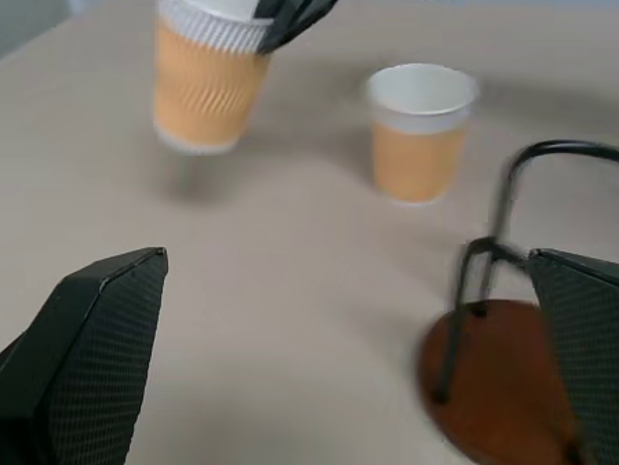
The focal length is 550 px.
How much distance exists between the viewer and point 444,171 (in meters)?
0.378

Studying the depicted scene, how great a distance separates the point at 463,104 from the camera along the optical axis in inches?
13.45

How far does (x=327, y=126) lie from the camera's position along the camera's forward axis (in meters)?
0.469

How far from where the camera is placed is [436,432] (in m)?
0.270

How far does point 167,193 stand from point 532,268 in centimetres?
35.3

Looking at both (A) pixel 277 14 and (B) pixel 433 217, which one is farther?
(B) pixel 433 217

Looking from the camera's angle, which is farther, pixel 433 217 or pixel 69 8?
pixel 69 8

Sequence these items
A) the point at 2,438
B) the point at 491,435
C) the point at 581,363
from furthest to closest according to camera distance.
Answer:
the point at 491,435
the point at 581,363
the point at 2,438

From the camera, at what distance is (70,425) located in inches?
2.50

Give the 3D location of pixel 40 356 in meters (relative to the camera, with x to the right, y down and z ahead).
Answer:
(-0.032, 0.015, 0.063)

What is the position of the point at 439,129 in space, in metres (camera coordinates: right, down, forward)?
(0.082, -0.066, 0.347)

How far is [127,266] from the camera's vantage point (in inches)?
3.35

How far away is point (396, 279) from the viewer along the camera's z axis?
13.65 inches

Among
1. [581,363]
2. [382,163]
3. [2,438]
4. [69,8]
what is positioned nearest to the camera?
[2,438]

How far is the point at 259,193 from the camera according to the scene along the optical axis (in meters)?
0.415

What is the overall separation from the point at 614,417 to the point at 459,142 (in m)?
0.311

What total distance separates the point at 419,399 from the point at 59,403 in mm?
247

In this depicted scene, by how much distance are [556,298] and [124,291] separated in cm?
7.2

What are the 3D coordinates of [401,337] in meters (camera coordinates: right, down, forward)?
(0.052, 0.060, 0.312)

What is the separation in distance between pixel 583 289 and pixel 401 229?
0.295m

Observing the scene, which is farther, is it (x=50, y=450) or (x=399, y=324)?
(x=399, y=324)

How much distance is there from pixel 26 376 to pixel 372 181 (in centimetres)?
37.1

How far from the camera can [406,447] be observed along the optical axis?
0.265 meters
